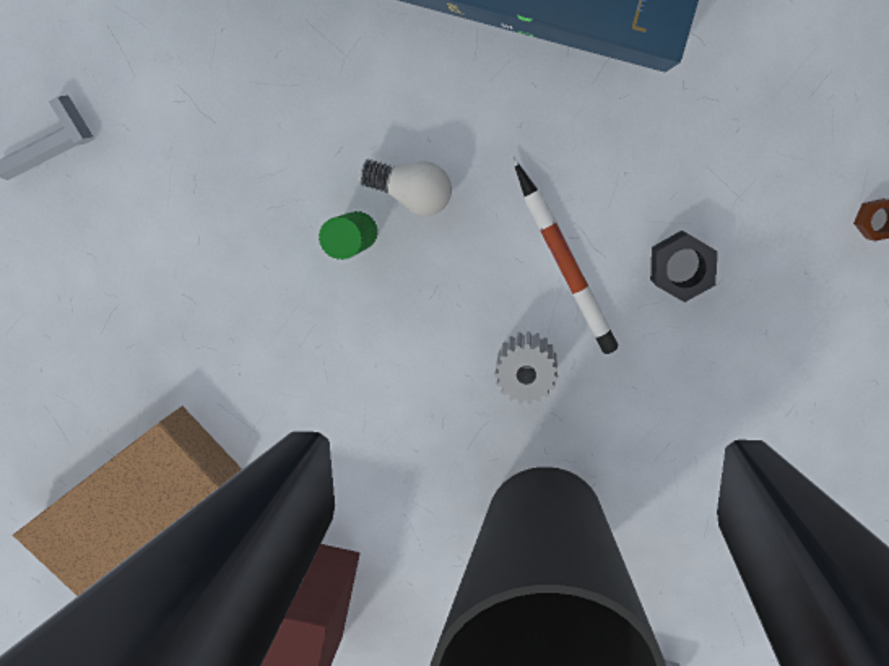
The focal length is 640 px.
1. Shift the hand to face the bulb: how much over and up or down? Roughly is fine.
left 2 inches; up 1 inch
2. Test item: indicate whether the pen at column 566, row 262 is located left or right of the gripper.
right
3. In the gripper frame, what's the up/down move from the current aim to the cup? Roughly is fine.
down 6 inches
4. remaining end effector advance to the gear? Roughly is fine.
7 inches
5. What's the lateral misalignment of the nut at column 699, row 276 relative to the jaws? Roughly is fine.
right 3 inches
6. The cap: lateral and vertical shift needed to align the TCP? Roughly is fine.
left 3 inches; up 0 inches
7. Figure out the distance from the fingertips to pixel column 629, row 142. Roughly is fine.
8 inches
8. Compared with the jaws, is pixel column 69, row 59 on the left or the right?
left
